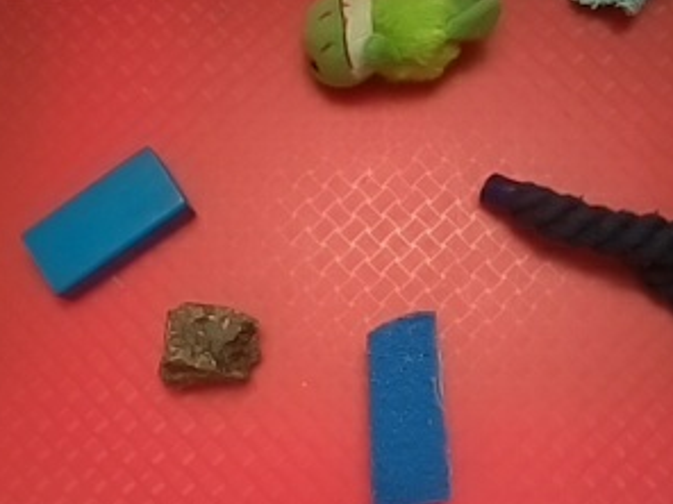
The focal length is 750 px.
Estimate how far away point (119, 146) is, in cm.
32.1
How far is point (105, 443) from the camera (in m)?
0.31
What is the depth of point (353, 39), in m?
0.30
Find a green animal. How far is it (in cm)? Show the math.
Position in the image: (401, 30)
Edges: (306, 28), (499, 13)
Apparent span = sqrt((499 - 306)^2 + (28 - 13)^2) = 194 px
Actual span ≈ 7.8 cm
Depth = focal length * actual span / apparent span = 750 * 7.8 / 194 = 30.2 cm
